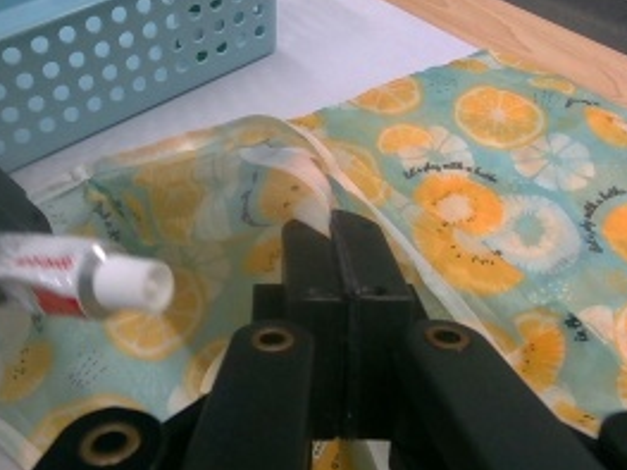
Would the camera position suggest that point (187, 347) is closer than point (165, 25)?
Yes

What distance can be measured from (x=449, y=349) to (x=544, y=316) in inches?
7.31

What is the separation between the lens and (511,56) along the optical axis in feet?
1.286

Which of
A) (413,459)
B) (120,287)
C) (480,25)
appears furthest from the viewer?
(480,25)

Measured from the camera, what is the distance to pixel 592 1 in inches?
59.17

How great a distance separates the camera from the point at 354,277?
3.40 inches

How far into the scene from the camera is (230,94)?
337 mm

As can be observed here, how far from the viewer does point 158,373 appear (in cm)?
22.1

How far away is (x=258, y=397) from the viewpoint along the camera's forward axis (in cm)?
6.1

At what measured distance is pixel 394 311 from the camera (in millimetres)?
81

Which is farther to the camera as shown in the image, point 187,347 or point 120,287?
point 187,347

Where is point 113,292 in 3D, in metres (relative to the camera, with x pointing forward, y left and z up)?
(0.135, 0.053, -0.015)

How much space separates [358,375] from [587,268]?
0.209 meters

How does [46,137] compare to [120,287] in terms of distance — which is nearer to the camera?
[120,287]

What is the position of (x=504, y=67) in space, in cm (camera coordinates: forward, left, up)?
(34.0, -12.2, 10.8)

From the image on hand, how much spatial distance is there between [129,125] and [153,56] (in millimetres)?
46

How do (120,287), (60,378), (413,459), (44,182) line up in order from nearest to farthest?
(413,459)
(120,287)
(60,378)
(44,182)

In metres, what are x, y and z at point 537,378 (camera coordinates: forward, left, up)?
(0.219, -0.091, -0.059)

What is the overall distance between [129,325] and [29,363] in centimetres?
4.5

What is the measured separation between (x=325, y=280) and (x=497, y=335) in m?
0.164

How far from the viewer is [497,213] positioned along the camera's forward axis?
0.890 feet

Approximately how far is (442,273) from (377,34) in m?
0.208

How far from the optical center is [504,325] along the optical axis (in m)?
0.232
